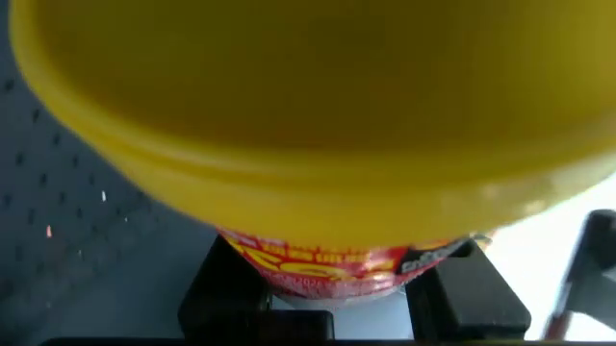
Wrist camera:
the point at [89, 287] depth estimate	30.5 cm
distance to the point at [143, 294] minus distance to the point at [21, 97]	13.4 cm
more distant: the point at [27, 222] or the point at [33, 326]	the point at [33, 326]
